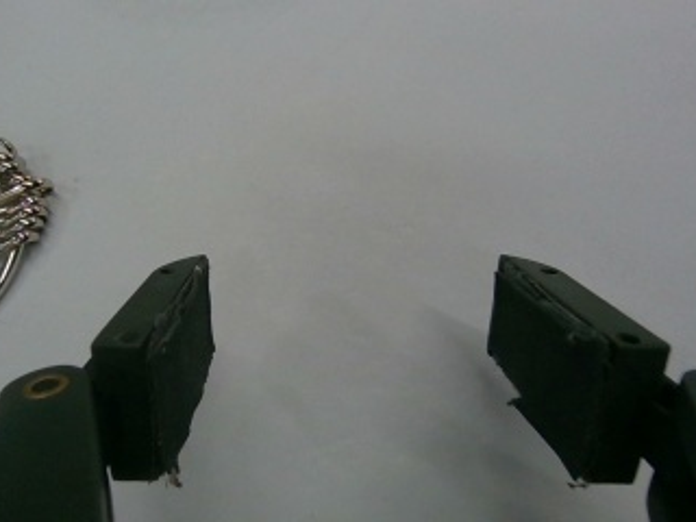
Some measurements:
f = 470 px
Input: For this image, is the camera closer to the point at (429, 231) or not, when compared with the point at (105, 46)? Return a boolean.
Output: true
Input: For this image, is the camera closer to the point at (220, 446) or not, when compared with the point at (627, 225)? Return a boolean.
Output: true
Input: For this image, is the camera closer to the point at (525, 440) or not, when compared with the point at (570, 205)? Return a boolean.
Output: true
